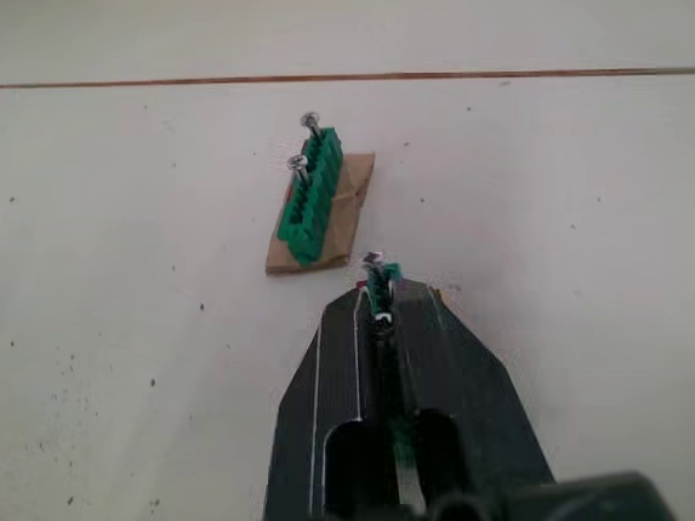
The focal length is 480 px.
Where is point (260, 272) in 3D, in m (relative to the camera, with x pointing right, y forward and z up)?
(-0.026, 0.141, -0.003)

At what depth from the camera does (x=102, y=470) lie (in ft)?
0.37

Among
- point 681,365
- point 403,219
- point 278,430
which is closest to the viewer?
point 278,430

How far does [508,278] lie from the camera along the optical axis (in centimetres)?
12.4

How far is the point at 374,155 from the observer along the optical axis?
0.515 feet

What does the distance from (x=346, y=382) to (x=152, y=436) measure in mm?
71

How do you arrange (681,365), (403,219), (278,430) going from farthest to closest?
1. (403,219)
2. (681,365)
3. (278,430)

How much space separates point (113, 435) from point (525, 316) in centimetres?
10.8

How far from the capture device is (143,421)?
119 mm

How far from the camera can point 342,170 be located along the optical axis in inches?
6.14

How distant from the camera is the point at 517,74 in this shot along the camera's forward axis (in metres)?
0.18

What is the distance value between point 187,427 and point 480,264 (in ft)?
0.28

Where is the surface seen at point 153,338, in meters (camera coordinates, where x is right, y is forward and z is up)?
(-0.054, 0.132, -0.022)

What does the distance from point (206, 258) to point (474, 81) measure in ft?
0.38

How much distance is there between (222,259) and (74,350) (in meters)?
0.05

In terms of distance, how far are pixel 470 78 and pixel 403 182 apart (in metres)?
0.06

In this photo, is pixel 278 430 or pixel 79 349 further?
pixel 79 349

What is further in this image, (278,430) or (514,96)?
(514,96)

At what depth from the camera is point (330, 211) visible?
14.7 cm

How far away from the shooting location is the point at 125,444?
4.58 inches

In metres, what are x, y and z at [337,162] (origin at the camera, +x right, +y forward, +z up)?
(-0.003, 0.152, 0.031)

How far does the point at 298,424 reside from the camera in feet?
0.22

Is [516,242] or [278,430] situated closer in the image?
[278,430]
